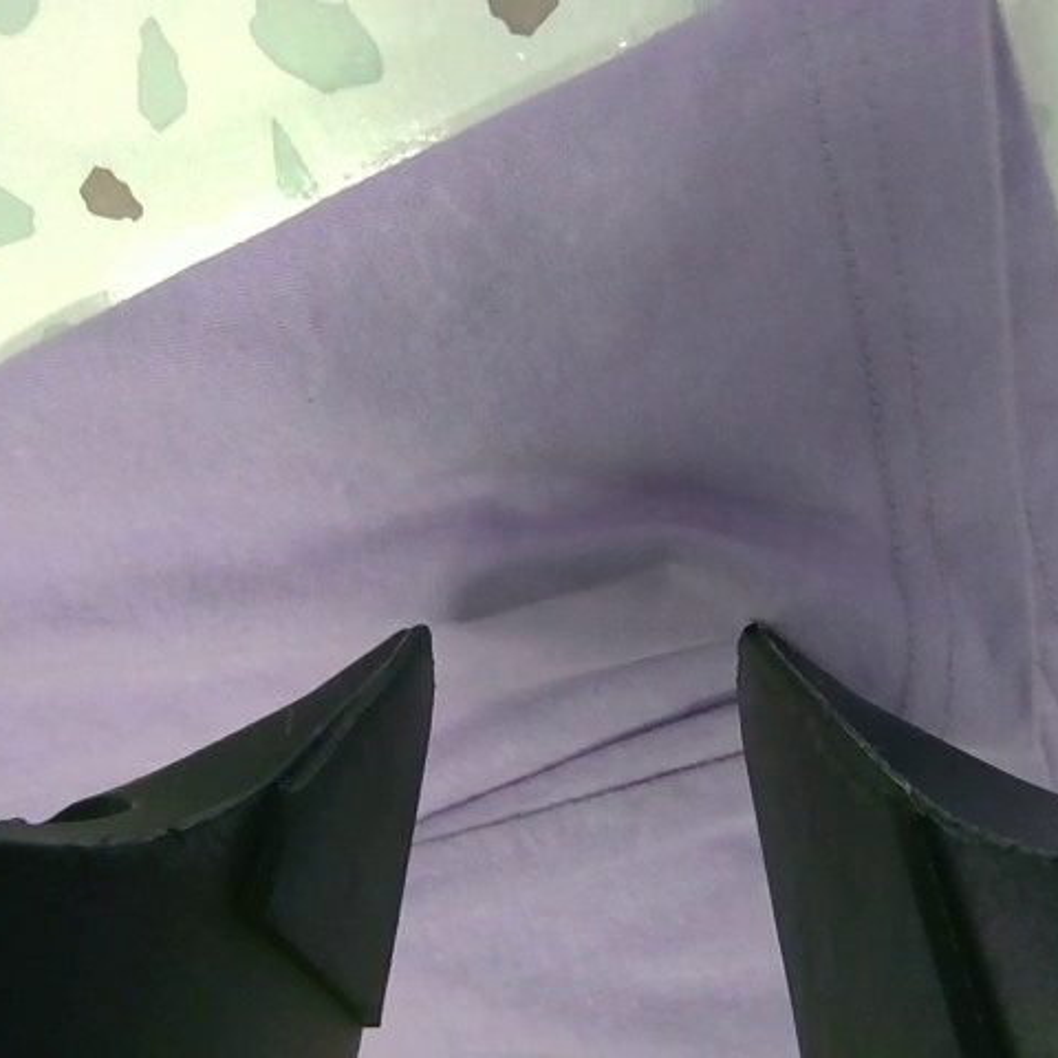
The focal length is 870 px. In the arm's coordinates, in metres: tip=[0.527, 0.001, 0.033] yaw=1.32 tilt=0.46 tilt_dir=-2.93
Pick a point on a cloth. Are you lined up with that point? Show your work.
Cloth: at (713, 347)
Going straight down, the gripper lands at: (601, 601)
Offset right in the image ≈ 0.017 m
Offset up in the image ≈ 0.050 m
Image right, in the arm's axes = (cos(yaw), sin(yaw)) = (cos(1.32), sin(1.32)) = (0.248, 0.969)
Image up, in the arm's axes = (-sin(yaw), cos(yaw)) = (-0.969, 0.248)
Move = offset right · image right + offset up · image up = 0.017 · (0.248, 0.969) + 0.050 · (-0.969, 0.248) = (-0.044, 0.029) m
New position = tip + move = (0.527, 0.001) + (-0.044, 0.029) = (0.483, 0.030) m
Length of the move = √((-0.044)² + 0.029²) = 0.053 m
Lined up (within 0.02 m)? 0.053 ≥ 0.02, so no
